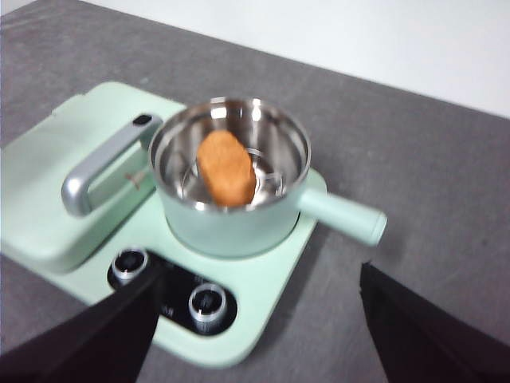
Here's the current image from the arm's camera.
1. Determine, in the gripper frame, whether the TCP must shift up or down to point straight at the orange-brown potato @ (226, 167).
Down.
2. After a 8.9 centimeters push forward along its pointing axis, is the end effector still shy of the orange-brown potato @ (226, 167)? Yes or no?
Yes.
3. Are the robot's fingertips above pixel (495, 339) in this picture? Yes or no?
Yes.
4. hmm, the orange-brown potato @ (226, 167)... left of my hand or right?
Left.
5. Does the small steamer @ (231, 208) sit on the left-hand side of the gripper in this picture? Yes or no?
Yes.
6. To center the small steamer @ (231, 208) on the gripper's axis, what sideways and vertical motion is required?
2.6 centimeters left, 5.4 centimeters down.
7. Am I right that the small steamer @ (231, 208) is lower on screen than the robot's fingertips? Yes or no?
No.
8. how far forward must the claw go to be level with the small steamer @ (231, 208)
17.6 centimeters.
